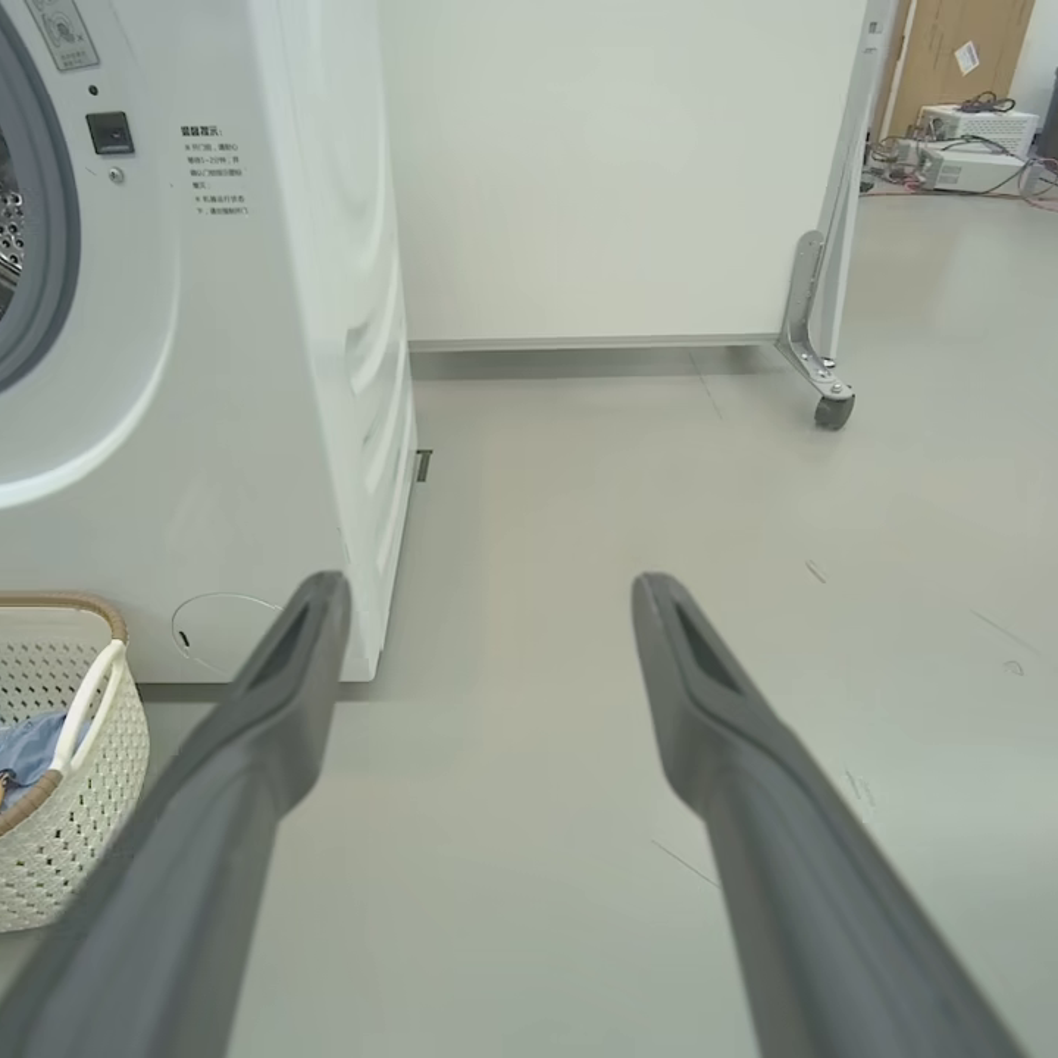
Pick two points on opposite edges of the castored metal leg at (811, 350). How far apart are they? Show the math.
Actual size ~ 24.6 cm
Edge pixels: (795, 261), (826, 429)
Apparent size = sqrt((826 - 795)**2 + (429 - 261)**2) = 171 px
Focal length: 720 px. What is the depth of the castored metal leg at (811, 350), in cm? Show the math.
Distance = focal length * actual size / apparent size = 720 * 24.6 / 171 = 103.6 cm
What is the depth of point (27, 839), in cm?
42.5
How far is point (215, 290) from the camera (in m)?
0.42
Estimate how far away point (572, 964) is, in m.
0.46
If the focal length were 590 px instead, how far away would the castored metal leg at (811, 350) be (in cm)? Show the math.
Distance = focal length * actual size / apparent size = 590 * 24.6 / 171 = 84.9 cm
